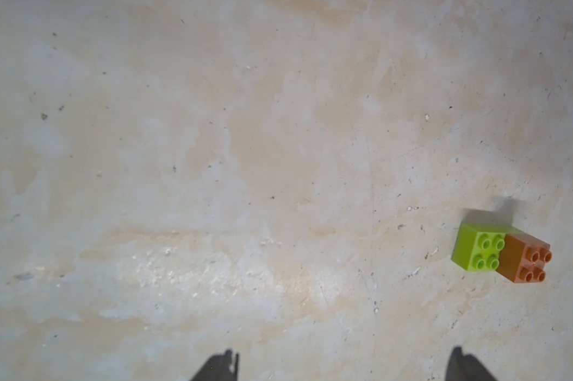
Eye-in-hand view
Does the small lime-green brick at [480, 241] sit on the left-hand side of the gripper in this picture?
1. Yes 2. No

2

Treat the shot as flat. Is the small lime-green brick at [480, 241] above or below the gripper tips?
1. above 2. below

1

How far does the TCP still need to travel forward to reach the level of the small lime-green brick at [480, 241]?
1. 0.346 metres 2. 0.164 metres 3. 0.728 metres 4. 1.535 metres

2

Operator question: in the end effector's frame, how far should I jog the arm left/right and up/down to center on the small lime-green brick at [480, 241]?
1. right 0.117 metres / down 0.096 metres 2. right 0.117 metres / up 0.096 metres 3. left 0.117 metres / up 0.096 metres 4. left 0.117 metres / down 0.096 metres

1

